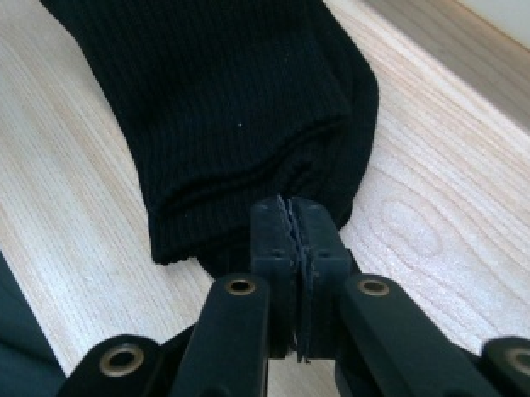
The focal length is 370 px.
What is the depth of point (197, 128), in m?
0.122
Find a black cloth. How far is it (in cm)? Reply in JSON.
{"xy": [235, 78], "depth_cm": 12.0}
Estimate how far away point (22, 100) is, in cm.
17.4
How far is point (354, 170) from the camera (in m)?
0.114
